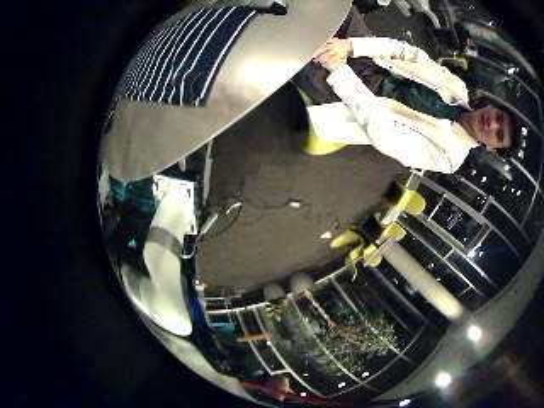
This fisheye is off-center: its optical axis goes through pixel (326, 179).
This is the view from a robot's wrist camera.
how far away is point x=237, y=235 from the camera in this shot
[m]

1.143

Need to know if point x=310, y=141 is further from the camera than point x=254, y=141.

no

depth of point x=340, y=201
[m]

1.819

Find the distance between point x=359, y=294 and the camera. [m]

3.605

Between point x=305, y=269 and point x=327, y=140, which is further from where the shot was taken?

point x=305, y=269

